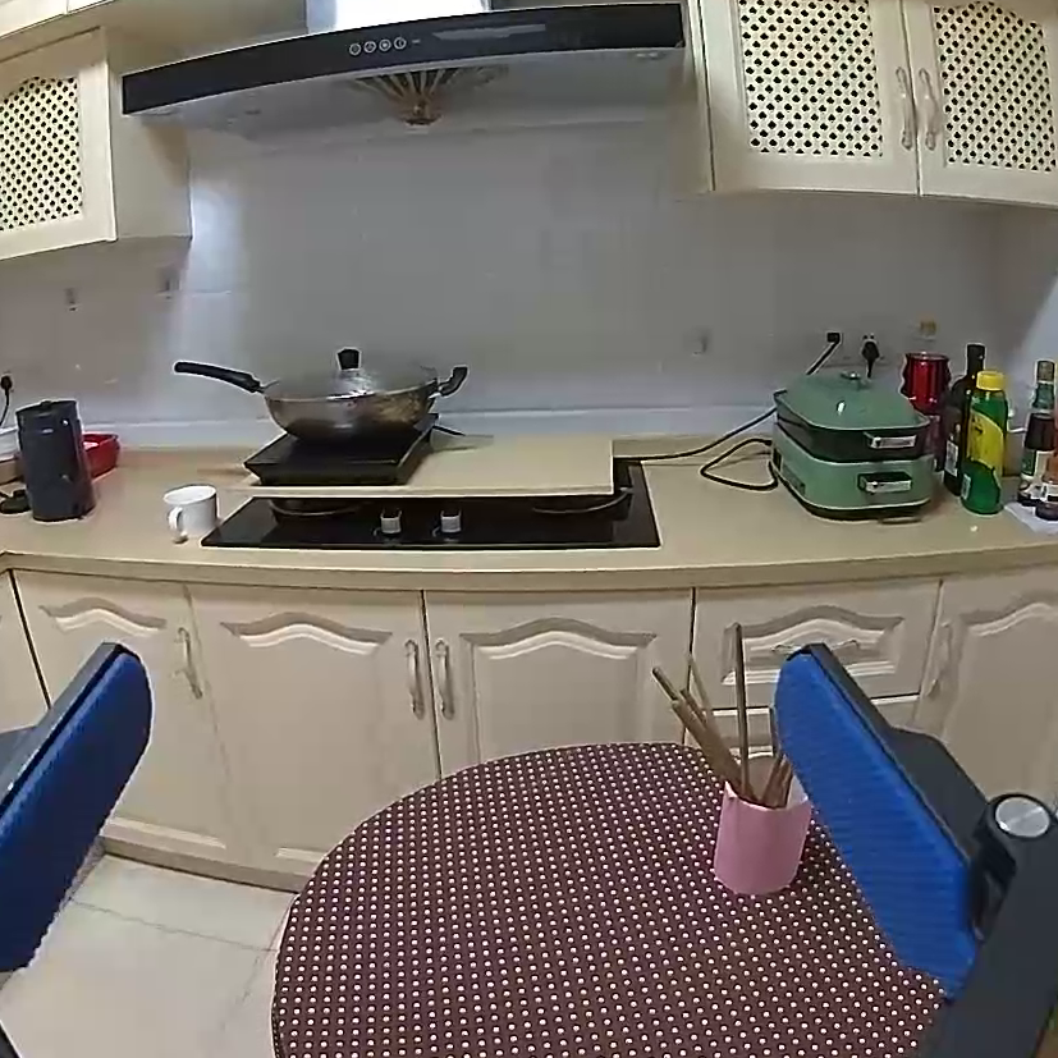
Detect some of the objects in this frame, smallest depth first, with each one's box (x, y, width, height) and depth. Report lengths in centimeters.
- pink pen holder: [714, 788, 98, 109]; 55.7 cm
- black range hood: [120, 1, 564, 129]; 106.9 cm
- green bottle: [961, 370, 47, 144]; 111.2 cm
- green electric cooker: [771, 372, 167, 146]; 114.0 cm
- black induction cooktop: [203, 459, 457, 91]; 127.7 cm
- white mug: [164, 485, 55, 56]; 129.4 cm
- black induction cooktop: [246, 415, 192, 71]; 129.8 cm
- metal wok with lid: [174, 348, 293, 93]; 133.0 cm
- black kettle: [17, 400, 76, 122]; 141.7 cm

